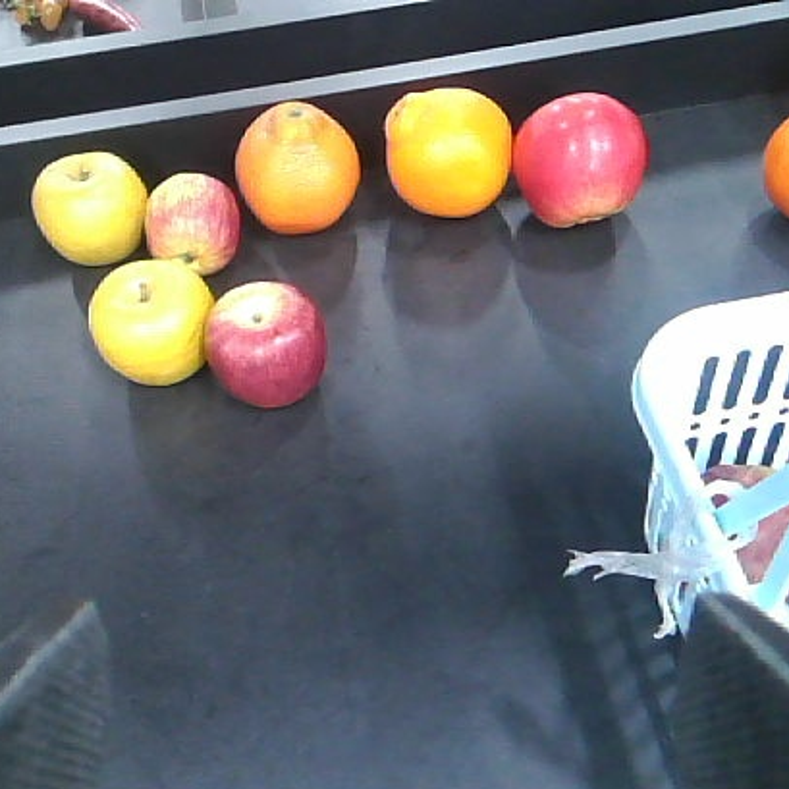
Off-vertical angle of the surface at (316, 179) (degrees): 25
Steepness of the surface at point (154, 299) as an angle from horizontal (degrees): 11
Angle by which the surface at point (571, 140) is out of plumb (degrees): 47
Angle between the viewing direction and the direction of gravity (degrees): 39
